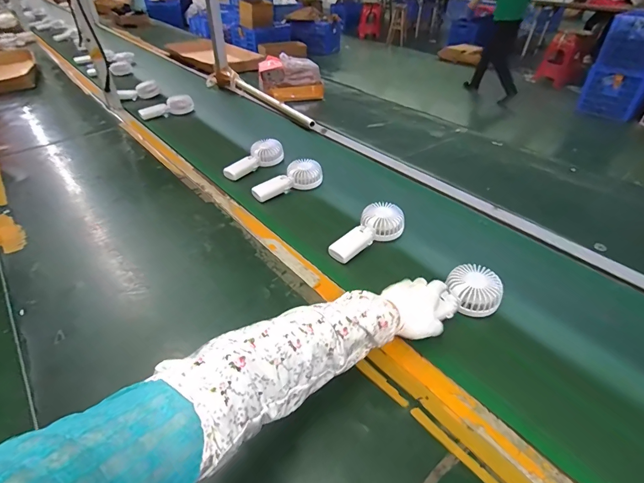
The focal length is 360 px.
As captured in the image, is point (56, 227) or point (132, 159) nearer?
point (56, 227)

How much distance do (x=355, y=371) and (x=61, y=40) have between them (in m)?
2.63

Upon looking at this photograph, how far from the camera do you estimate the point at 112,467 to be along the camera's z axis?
0.680 ft

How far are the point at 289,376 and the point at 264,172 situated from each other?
0.70 meters

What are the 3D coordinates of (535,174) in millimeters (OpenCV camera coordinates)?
(544, -172, 921)

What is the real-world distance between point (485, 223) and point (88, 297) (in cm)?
76.6

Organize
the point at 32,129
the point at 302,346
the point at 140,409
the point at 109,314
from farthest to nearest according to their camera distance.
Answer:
1. the point at 32,129
2. the point at 109,314
3. the point at 302,346
4. the point at 140,409

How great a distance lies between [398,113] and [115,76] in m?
1.23

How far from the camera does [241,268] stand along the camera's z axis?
2.154ft

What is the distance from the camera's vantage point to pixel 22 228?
742 mm

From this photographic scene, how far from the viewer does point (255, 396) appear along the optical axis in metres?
0.33

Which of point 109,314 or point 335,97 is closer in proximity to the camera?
point 109,314

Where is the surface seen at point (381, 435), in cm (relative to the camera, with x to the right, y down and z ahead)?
(7.1, 23.3, 43.4)

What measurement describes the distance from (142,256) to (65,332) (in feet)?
0.60

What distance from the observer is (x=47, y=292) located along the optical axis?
0.61 m

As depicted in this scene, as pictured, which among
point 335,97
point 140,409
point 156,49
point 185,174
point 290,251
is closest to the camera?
point 140,409

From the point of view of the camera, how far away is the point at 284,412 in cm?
37.6

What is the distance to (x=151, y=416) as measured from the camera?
0.24 meters

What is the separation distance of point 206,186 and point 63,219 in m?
0.30

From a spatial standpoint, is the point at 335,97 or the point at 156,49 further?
the point at 156,49

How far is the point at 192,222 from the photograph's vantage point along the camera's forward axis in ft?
2.53

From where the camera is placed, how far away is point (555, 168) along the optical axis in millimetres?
971

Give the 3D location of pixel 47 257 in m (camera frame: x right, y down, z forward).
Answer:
(-0.516, 0.030, 0.680)
